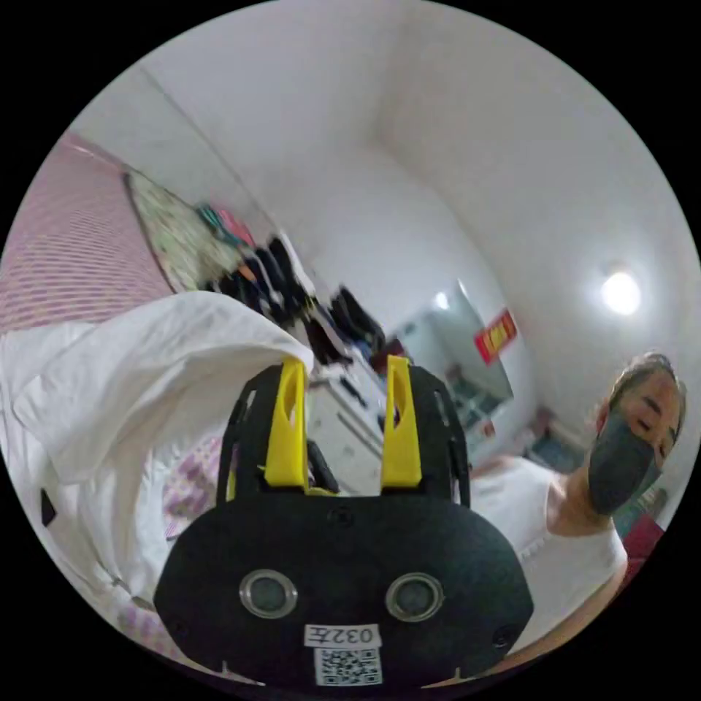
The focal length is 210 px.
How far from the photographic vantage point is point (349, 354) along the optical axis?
113.2 centimetres
